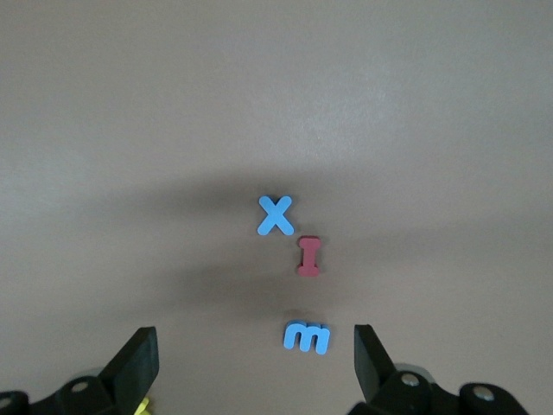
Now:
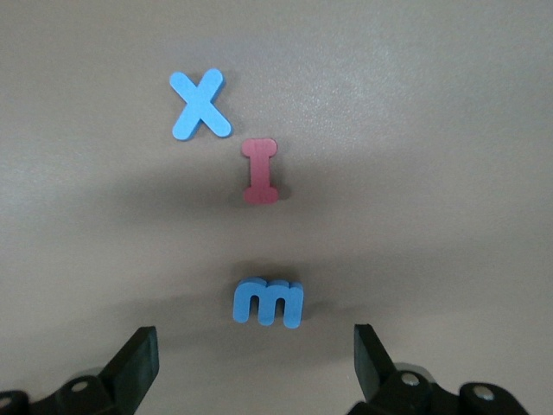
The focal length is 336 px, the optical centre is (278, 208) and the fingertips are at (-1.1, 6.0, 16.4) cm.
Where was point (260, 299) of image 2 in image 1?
[302, 334]
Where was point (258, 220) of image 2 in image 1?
[304, 285]
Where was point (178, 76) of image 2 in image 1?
[264, 198]
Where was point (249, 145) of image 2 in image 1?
[303, 241]
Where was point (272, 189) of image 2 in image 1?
[316, 268]
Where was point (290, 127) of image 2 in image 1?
[330, 230]
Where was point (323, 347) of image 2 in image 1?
[340, 367]
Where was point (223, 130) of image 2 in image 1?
[289, 231]
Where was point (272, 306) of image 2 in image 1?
[309, 339]
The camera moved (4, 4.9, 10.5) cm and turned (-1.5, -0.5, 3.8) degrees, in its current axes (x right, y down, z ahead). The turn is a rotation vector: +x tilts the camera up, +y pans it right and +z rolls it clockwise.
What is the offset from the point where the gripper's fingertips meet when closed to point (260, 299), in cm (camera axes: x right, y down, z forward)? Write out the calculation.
In image 1: (302, 334)
Lens distortion: small
With the camera's turn undone = (302, 334) rotated by (1.5, 0.5, -3.8) degrees = (313, 322)
Disparity in x = 313 - 260 = 53 px
Pixels from centre = 313 - 278 = 35 px
Depth = (focal length * move right - pixels from centre * move ahead) / disparity = (336 * 4 - 35 * 10.5) / 53 = (1344 - 367.5) / 53 = 976.5 / 53 = 18.4 cm
Right of the camera = (x - centre x) * depth / focal length = (260 - 278) * 18.4 / 336 = -1.0 cm
Down from the camera = (y - centre y) * depth / focal length = (299 - 208) * 18.4 / 336 = 5.0 cm
From the fingertips = (right, down, depth) - fingertips = (-1.0, 5.0, 18.4) - (-1.1, 6.0, 16.4) = (0.1, -1.0, 2.0) cm
Is that point where the fingertips would close? no
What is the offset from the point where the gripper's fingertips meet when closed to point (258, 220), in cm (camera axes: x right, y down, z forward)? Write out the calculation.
In image 1: (304, 285)
Lens distortion: small
With the camera's turn undone = (304, 285) rotated by (1.5, 0.5, -3.8) degrees = (312, 274)
Disparity in x = 312 - 258 = 54 px
Pixels from centre = 312 - 278 = 34 px
Depth = (focal length * move right - pixels from centre * move ahead) / disparity = (336 * 4 - 34 * 10.5) / 54 = (1344 - 357) / 54 = 987 / 54 = 18.3 cm
Right of the camera = (x - centre x) * depth / focal length = (258 - 278) * 18.3 / 336 = -1.1 cm
Down from the camera = (y - centre y) * depth / focal length = (220 - 208) * 18.3 / 336 = 0.7 cm
From the fingertips = (right, down, depth) - fingertips = (-1.1, 0.7, 18.3) - (-1.1, 6.0, 16.4) = (0.0, -5.3, 1.9) cm
Is that point where the fingertips would close? no
